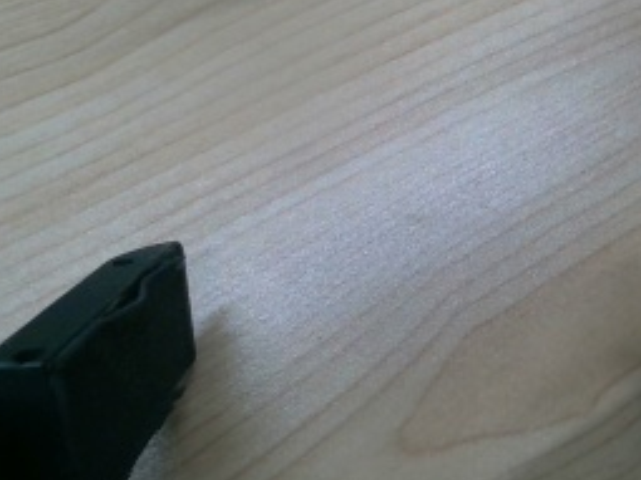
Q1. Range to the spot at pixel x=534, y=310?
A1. Somewhere near 0.101 m.

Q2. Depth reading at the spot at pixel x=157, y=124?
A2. Roughly 0.128 m from the viewpoint.

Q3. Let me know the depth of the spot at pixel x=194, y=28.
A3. Approximately 0.141 m.

